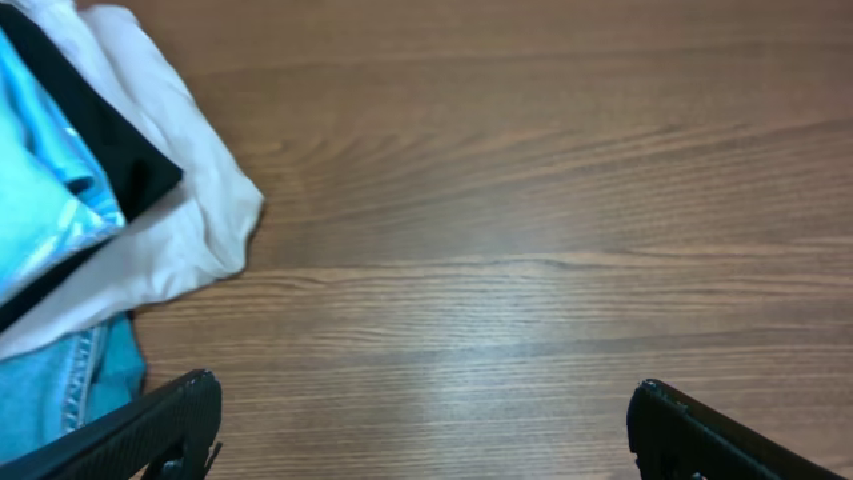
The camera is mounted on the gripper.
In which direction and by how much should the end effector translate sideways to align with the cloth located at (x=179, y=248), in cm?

18.6 centimetres left

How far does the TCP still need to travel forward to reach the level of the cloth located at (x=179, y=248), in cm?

21.5 centimetres

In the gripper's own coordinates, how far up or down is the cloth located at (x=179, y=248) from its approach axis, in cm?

7.5 centimetres down

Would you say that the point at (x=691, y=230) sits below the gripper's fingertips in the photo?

no

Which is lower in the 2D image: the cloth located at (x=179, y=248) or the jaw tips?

the jaw tips

